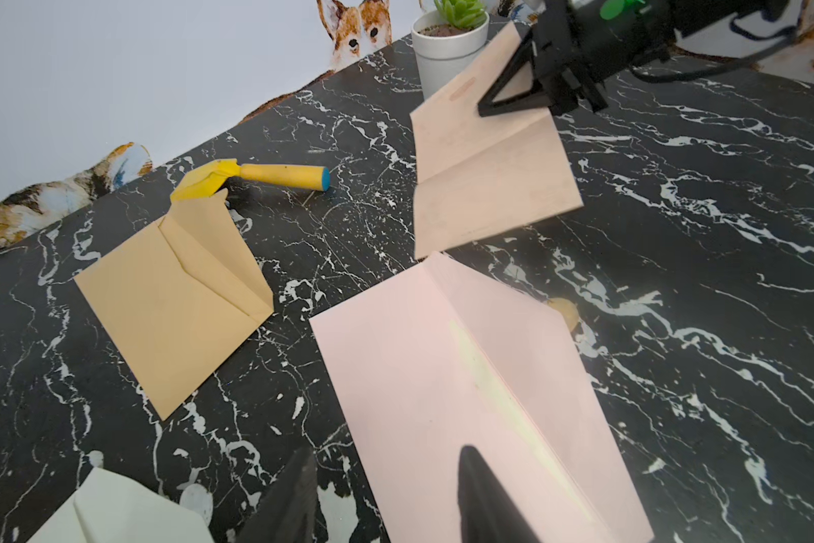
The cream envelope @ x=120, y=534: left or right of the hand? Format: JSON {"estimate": "left"}
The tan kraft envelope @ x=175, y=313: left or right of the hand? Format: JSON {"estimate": "left"}
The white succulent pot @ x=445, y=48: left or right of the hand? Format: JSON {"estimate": "right"}
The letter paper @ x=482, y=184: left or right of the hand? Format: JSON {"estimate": "right"}
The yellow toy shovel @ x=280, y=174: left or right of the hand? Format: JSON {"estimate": "left"}
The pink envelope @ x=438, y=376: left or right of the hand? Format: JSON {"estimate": "right"}
